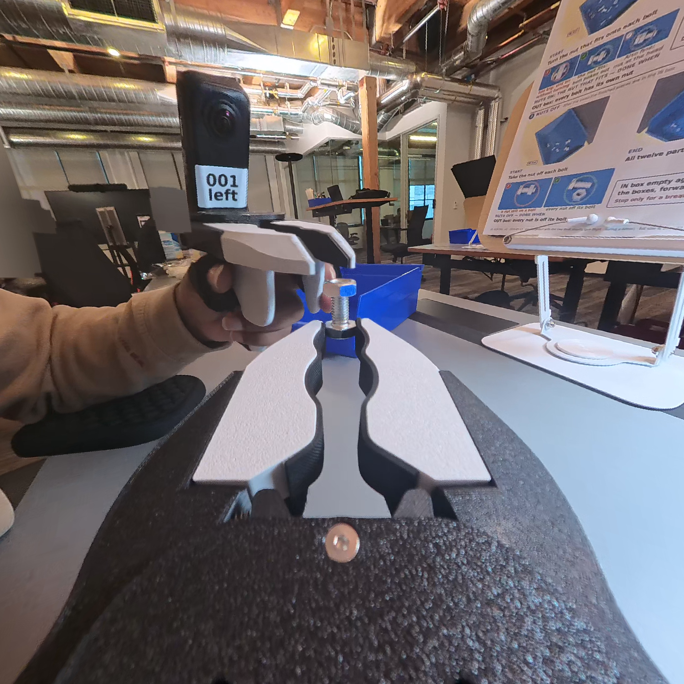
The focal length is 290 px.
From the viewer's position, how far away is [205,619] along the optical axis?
0.04 m

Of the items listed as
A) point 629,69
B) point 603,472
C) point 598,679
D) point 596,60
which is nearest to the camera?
point 598,679

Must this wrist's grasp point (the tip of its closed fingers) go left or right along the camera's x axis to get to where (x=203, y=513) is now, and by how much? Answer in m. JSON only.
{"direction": "left", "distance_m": 0.027}

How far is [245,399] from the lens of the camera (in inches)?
3.31

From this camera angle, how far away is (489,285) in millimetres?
3856

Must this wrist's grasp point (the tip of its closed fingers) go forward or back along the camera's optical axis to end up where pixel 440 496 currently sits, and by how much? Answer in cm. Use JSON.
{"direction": "back", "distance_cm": 8.3}

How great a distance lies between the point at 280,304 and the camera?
0.22 m

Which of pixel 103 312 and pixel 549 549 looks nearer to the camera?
pixel 549 549

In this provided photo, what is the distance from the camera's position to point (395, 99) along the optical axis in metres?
3.96

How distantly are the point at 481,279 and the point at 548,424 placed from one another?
4.55 meters

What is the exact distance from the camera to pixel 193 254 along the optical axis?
1512 mm

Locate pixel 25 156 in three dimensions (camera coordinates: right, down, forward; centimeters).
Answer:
(-539.6, -316.7, 489.2)

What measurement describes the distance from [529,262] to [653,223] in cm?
159.6

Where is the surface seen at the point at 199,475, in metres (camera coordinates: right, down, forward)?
(-0.032, 0.030, 0.064)

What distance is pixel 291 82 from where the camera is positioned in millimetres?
4326

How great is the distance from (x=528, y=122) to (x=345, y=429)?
479mm

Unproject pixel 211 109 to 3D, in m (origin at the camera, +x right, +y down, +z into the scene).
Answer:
(-0.084, -0.150, 0.186)

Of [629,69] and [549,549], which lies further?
[629,69]

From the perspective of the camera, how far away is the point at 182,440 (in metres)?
0.07

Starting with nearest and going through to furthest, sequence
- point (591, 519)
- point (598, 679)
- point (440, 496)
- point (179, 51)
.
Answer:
point (598, 679) < point (440, 496) < point (591, 519) < point (179, 51)

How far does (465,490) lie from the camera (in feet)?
0.20

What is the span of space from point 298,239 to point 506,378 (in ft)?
1.10

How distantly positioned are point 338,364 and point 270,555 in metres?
0.39

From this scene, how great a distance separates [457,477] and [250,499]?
46 millimetres

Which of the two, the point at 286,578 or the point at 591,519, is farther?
the point at 591,519

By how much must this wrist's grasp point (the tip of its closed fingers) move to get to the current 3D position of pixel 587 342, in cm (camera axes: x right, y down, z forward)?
(35.7, 0.8, 27.4)

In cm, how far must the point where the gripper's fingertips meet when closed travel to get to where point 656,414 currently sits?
34.9
